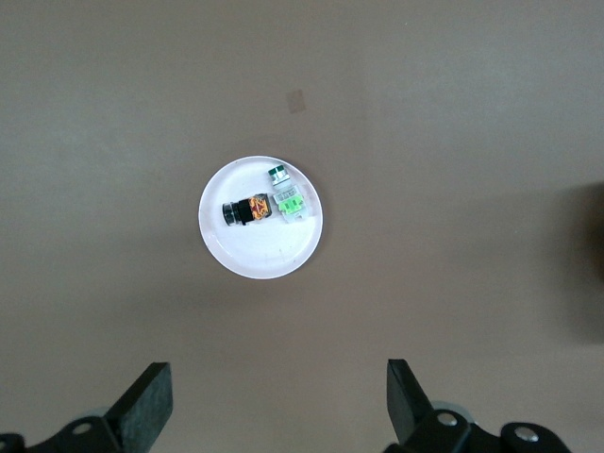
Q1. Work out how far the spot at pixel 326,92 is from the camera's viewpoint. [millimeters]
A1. 517 mm

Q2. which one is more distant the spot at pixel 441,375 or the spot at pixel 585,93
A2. The spot at pixel 441,375

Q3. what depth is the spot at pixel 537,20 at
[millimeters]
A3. 485 mm

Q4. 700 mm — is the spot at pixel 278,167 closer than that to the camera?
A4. Yes

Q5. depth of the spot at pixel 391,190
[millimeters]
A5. 540 mm

